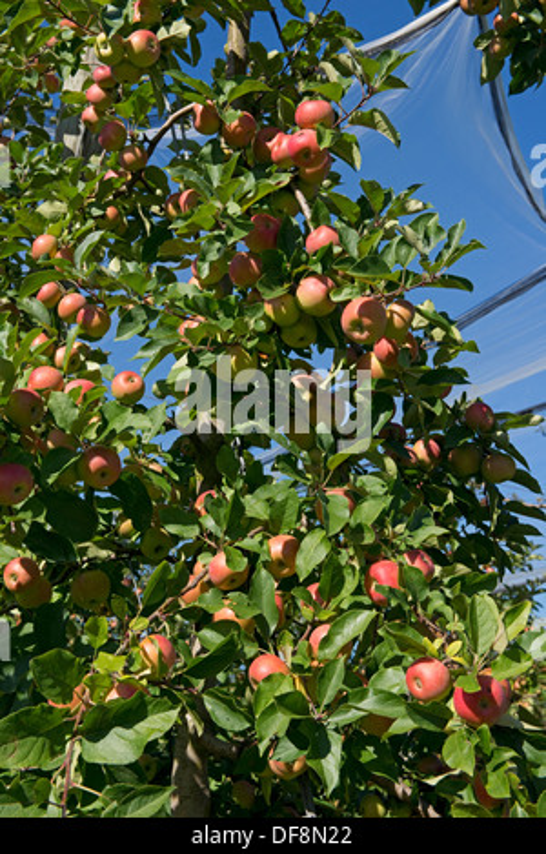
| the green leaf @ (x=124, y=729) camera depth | 136 centimeters. |
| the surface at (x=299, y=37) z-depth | 214 centimeters. |
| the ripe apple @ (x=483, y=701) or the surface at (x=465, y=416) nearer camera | The ripe apple @ (x=483, y=701). |
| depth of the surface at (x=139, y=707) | 136 centimeters. |
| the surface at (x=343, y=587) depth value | 157 centimeters. |
